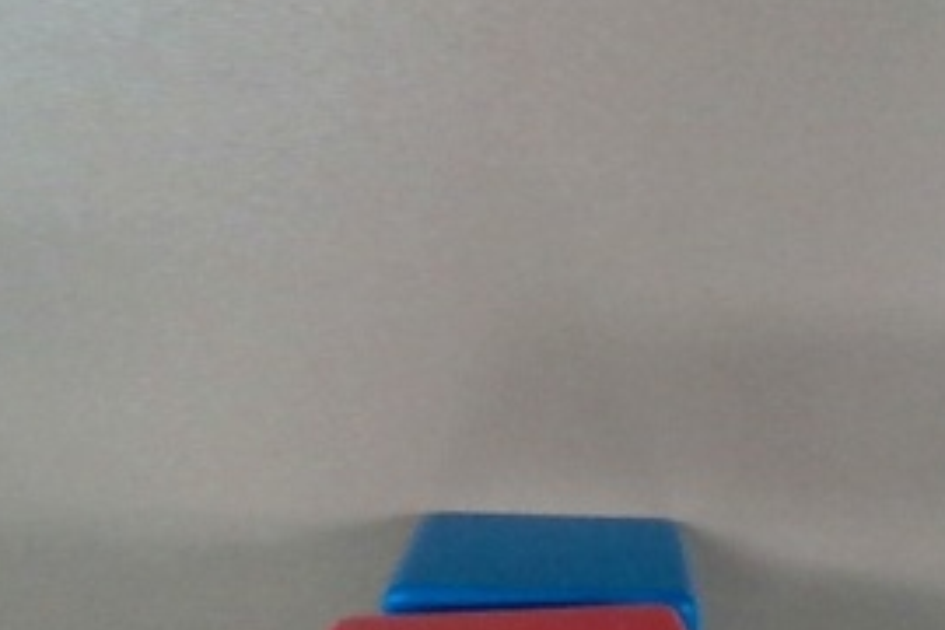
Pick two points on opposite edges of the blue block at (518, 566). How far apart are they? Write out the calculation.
True size ~ 4.8 cm
Edge pixels: (401, 557), (690, 580)
Size in pixels = sqrt((690 - 401)**2 + (580 - 557)**2) = 290 px
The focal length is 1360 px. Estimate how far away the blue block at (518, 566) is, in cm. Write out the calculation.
Depth = focal length * true size / size in pixels = 1360 * 4.8 / 290 = 22.5 cm
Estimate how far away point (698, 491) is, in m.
0.250
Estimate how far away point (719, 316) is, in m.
0.249
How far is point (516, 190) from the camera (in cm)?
24.8
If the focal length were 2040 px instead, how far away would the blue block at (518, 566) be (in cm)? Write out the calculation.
Depth = focal length * true size / size in pixels = 2040 * 4.8 / 290 = 33.8 cm
